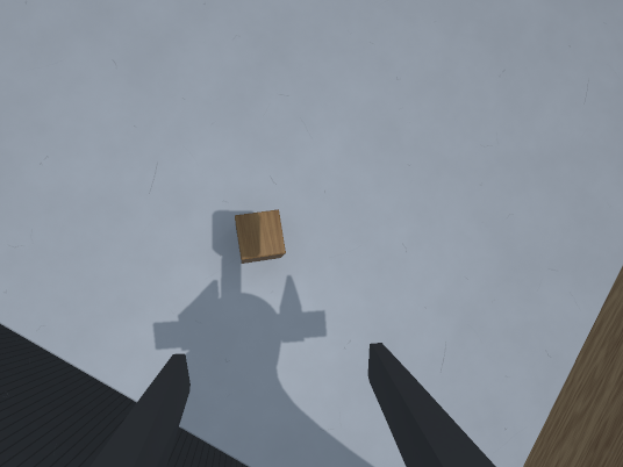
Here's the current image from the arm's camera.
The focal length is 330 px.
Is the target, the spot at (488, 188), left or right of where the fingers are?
right

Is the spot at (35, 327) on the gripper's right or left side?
left

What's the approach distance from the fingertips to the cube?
7.8 inches

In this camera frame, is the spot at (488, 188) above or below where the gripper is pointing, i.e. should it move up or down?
up

